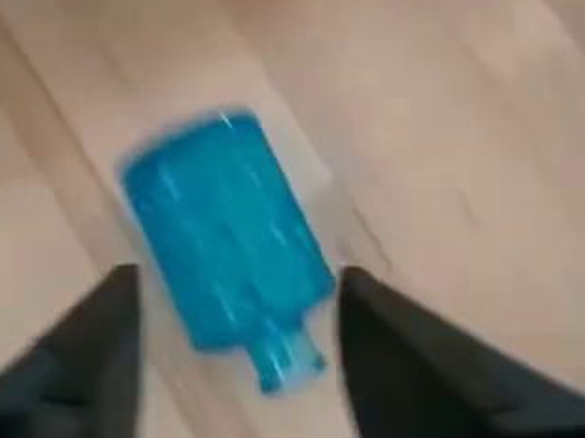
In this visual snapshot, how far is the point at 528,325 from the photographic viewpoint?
0.308 meters

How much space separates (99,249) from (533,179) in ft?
0.700

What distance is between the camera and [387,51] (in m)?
0.311

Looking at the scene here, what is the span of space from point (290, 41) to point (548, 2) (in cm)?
13.3

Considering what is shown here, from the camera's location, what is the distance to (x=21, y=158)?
281mm

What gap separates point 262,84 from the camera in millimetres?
301

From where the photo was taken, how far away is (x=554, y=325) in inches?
12.19

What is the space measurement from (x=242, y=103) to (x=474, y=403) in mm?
247

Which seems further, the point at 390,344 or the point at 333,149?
the point at 333,149

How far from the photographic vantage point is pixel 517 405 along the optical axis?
6.9 centimetres

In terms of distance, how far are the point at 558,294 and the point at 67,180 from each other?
24.1 centimetres

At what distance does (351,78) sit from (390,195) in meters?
0.061

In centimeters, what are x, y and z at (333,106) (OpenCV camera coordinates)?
(1.9, -5.6, 30.5)

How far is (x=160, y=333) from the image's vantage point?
0.934 ft

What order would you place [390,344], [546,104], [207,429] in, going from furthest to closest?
1. [546,104]
2. [207,429]
3. [390,344]

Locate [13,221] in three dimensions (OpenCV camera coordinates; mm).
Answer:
(-135, 2, 278)

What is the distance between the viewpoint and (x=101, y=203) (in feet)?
0.935

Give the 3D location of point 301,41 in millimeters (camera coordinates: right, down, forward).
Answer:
(4, -89, 306)

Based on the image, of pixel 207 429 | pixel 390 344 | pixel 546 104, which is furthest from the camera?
pixel 546 104

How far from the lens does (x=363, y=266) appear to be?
0.300m

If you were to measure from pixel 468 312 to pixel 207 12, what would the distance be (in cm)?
19.5

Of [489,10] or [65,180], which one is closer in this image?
[65,180]
